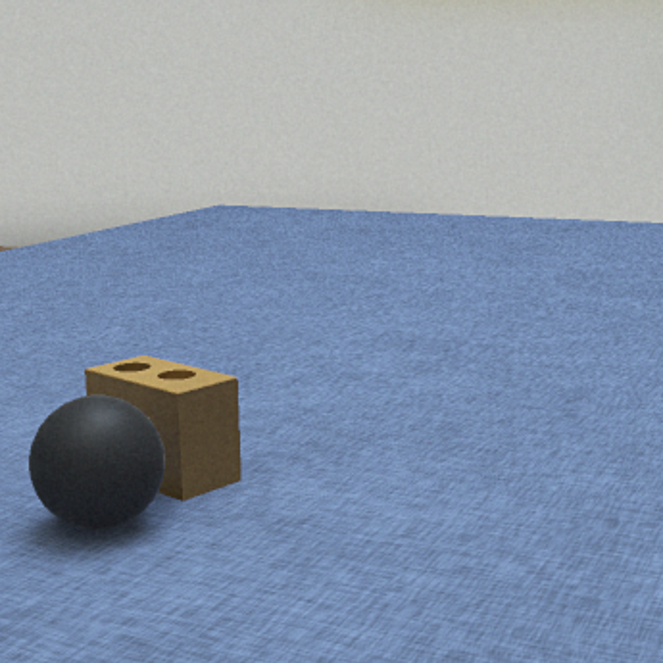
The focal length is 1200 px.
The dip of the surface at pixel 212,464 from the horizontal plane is 90°.
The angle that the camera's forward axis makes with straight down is 77°.
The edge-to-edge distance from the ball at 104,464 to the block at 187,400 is 1.3 centimeters.
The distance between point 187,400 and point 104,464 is 6.4 centimeters.
